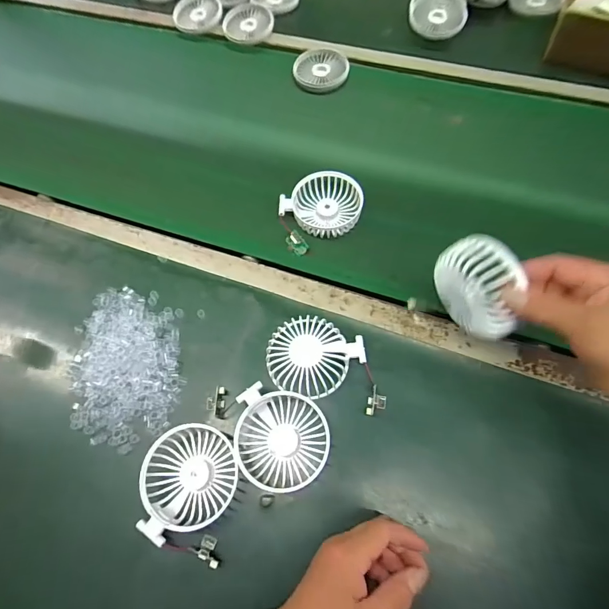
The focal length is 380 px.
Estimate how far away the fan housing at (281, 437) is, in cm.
37.9
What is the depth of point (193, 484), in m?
0.348
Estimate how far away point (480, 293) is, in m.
0.321
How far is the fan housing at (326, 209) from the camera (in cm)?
50.3
